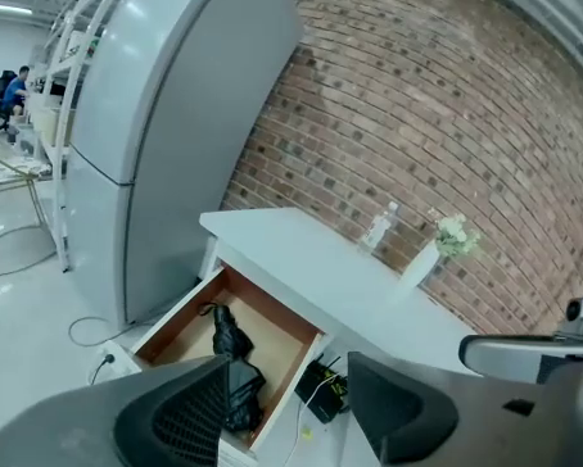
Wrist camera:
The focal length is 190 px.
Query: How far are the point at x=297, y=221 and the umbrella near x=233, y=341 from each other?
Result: 43.2cm
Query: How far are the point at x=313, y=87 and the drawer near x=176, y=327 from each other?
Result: 101.6cm
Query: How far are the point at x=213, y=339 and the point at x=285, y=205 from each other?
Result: 66.0cm
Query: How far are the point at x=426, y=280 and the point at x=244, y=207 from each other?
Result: 92.7cm
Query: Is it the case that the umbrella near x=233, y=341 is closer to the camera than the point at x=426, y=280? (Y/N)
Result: Y
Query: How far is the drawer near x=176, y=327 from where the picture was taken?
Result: 35.8cm
